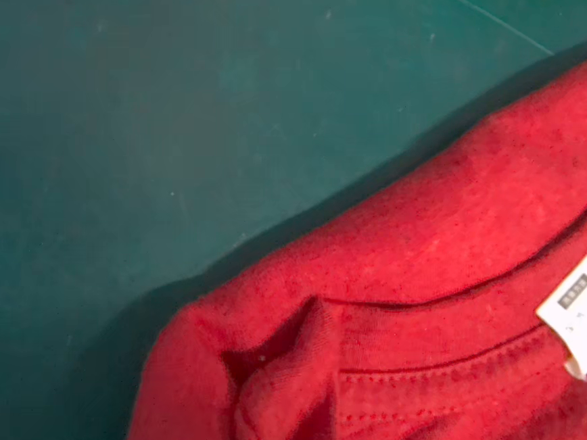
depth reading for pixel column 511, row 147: 12.6 cm
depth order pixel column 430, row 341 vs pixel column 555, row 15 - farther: pixel column 555, row 15
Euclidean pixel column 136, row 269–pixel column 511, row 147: 10.1 cm
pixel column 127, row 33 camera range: 10.1 cm
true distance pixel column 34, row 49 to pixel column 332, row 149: 7.3 cm
